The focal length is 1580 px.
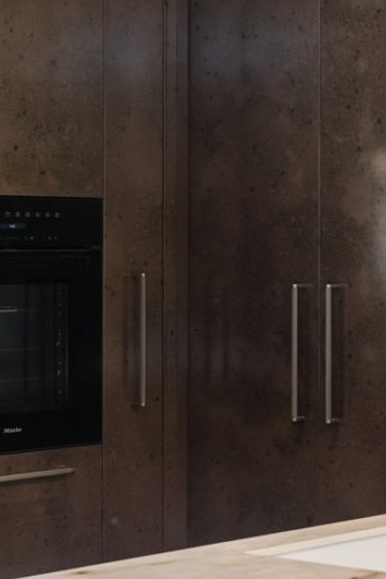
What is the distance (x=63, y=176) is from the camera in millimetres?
4215

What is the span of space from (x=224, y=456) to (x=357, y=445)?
1.52 ft

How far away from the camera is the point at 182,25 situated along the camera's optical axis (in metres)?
4.58

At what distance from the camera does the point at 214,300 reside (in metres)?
4.57

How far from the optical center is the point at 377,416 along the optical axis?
4.22m

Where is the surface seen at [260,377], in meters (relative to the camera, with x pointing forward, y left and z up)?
(4.48, -0.19, -0.25)

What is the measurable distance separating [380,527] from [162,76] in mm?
2137

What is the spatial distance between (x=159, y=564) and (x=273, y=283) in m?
2.17

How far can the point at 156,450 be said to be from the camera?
4.51 meters

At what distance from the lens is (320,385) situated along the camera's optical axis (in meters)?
4.32

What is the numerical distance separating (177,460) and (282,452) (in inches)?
13.4

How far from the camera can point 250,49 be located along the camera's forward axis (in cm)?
448

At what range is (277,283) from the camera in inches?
174

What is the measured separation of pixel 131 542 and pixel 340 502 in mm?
600

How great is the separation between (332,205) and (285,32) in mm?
514

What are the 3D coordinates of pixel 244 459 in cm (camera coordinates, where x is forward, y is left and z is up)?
(452, -15, -48)

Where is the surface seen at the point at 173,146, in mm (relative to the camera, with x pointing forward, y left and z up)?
(4543, 56, 411)

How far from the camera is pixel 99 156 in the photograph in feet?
14.1
